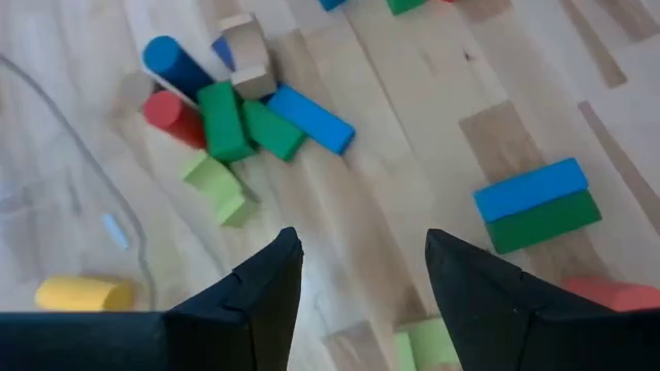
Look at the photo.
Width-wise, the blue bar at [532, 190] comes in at 25 mm.
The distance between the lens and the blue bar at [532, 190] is 247 mm.
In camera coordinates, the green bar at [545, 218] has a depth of 243 mm.
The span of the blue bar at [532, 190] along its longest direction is 79 mm.
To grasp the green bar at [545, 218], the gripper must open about 25 mm.
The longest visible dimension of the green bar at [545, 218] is 78 mm.
